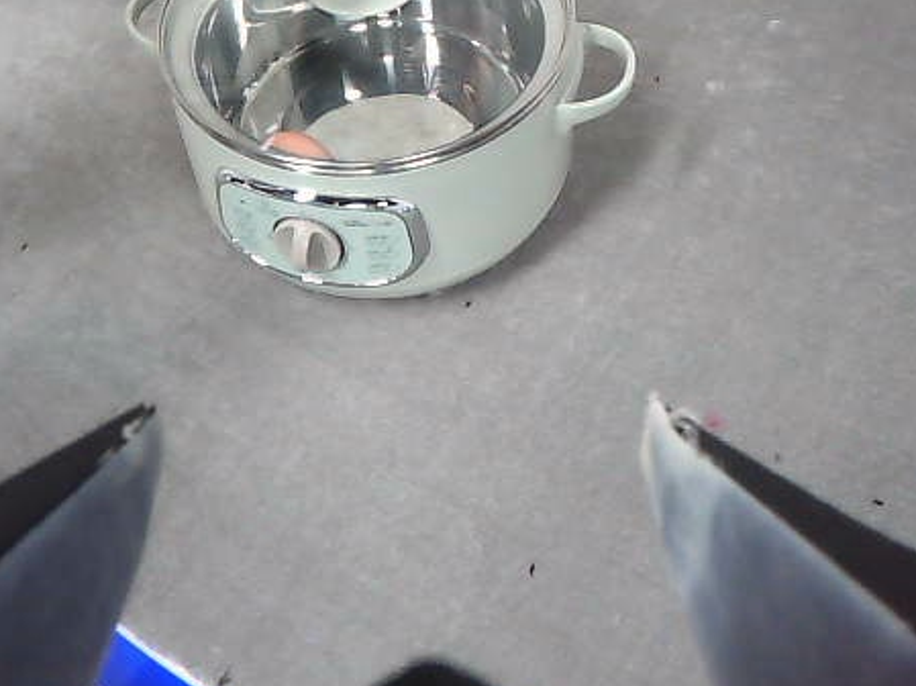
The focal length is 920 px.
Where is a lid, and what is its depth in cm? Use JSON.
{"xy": [437, 37], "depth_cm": 61.2}
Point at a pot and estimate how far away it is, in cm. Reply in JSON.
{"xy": [370, 50], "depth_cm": 62.6}
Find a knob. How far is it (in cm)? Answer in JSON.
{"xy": [315, 252], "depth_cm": 50.0}
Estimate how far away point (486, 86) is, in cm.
61.1
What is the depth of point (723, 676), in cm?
11.0
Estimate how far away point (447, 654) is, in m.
0.454
